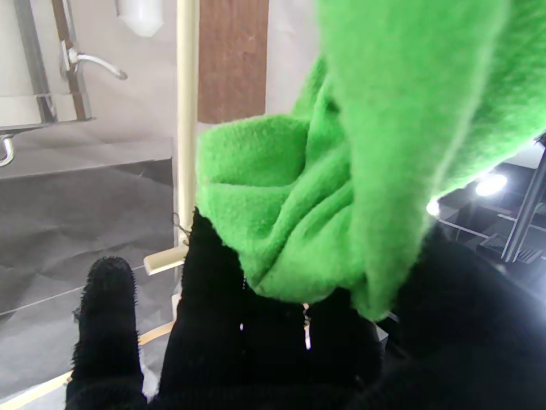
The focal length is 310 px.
The point at (297,313) appears at a camera distance of 10.0 cm.
Measured from the camera, the towel at (366,142) is 6.7 cm away.
The picture puts the point at (118,307) at a depth of 10.5 cm.
From the lens, the point at (148,165) is about 46.8 cm away.
The point at (30,326) sits 41.4 cm from the camera.
The z-distance from the camera to the point at (105,304) is 10.4 cm.
